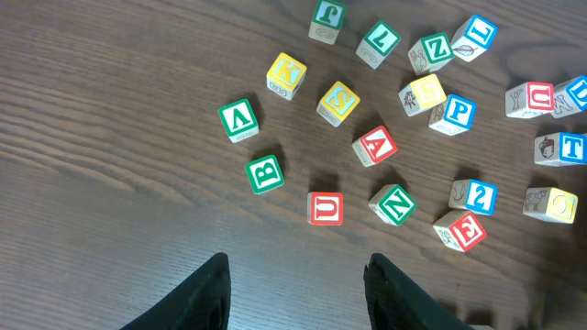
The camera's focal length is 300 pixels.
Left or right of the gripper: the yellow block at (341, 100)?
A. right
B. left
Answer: A. right
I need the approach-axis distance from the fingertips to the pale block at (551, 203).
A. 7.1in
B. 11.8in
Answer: A. 7.1in
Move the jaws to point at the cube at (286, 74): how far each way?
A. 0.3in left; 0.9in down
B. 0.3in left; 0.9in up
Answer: B. 0.3in left; 0.9in up
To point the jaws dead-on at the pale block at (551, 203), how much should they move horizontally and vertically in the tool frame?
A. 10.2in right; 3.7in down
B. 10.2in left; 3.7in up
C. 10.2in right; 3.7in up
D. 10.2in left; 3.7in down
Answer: A. 10.2in right; 3.7in down
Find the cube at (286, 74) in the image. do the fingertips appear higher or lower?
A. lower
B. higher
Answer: A. lower
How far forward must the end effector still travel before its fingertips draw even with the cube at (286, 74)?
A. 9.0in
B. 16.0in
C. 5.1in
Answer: A. 9.0in
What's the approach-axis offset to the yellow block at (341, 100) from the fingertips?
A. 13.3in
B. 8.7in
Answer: B. 8.7in
